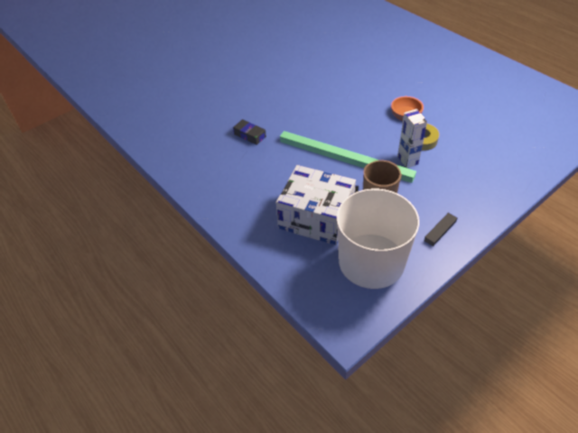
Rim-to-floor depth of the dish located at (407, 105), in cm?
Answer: 1.9
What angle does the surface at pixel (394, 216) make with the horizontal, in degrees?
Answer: 87
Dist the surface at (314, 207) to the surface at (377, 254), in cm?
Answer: 15.3
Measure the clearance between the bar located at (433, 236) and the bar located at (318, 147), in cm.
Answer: 9.8
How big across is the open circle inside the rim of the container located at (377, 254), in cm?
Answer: 12.0
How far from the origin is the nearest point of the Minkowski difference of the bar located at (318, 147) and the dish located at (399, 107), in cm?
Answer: 14.2
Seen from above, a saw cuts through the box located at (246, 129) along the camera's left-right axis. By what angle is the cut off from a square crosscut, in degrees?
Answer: 52
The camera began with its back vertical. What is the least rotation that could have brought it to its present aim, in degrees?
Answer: 49
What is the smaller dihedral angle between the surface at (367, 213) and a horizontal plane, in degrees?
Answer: 87
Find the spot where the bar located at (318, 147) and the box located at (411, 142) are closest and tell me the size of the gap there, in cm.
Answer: 1.6
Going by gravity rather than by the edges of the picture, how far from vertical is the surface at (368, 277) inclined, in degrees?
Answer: 4
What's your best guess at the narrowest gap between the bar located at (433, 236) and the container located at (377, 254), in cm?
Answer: 4.5
